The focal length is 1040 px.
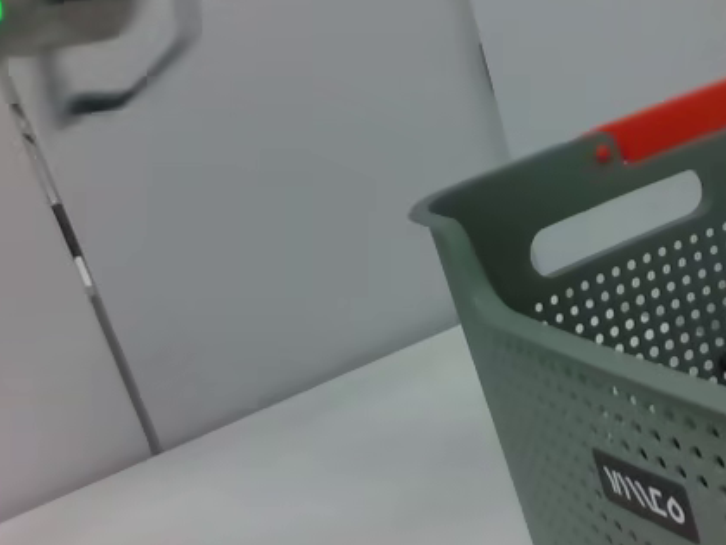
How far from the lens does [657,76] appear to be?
2.323 ft

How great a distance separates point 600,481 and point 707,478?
7.8 centimetres

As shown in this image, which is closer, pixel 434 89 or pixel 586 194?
pixel 586 194

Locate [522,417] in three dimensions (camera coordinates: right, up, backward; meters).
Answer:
(0.069, -0.063, -0.450)

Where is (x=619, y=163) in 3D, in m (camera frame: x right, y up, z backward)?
(0.135, 0.058, -0.546)

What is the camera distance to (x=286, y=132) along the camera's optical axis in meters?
0.86

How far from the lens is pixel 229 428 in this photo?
86.4cm

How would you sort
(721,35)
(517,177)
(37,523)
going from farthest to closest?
(37,523) > (721,35) > (517,177)

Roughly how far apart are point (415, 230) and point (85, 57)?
303mm

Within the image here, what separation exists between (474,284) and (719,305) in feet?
0.67

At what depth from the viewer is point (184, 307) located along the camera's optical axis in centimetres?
86.7

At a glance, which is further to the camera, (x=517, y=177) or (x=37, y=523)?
(x=37, y=523)

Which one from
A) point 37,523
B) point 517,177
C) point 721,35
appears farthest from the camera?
point 37,523

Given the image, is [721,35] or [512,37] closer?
[721,35]

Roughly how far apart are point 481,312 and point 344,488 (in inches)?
11.71

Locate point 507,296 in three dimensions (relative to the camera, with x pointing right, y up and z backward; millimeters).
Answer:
(74, -12, -530)

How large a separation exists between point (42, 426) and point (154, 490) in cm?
12.3

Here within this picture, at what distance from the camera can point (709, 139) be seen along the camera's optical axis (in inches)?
21.88

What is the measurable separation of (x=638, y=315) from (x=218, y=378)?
42.9 cm

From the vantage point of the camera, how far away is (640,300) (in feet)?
1.83

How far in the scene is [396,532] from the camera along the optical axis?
614mm

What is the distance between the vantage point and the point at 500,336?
0.42 meters

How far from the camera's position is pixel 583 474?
410mm
